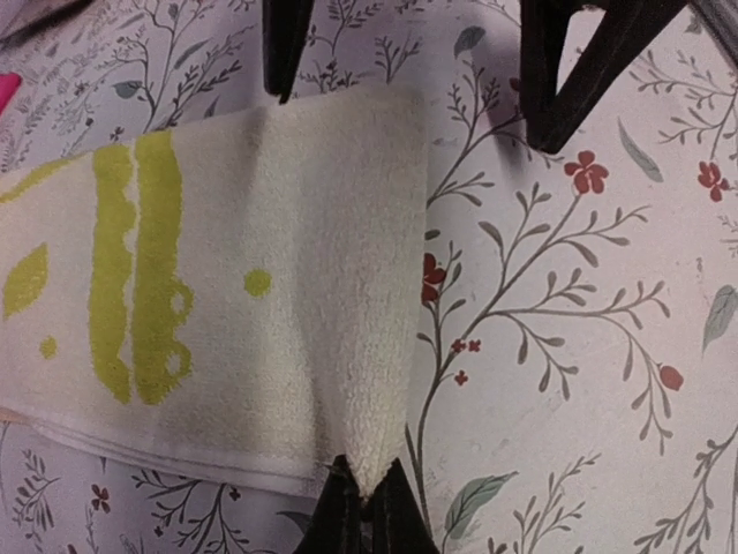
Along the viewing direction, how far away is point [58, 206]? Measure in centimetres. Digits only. 14.8
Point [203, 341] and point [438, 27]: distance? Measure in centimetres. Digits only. 16.9
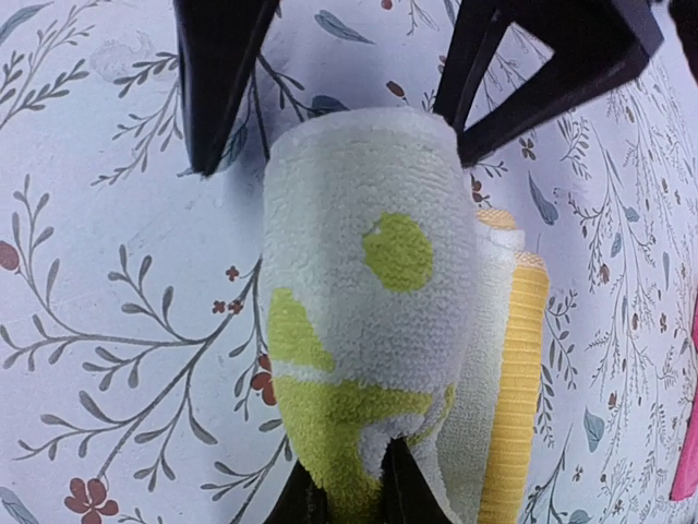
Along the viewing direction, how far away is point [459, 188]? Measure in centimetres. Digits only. 7.4
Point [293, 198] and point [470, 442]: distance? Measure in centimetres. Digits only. 9.1
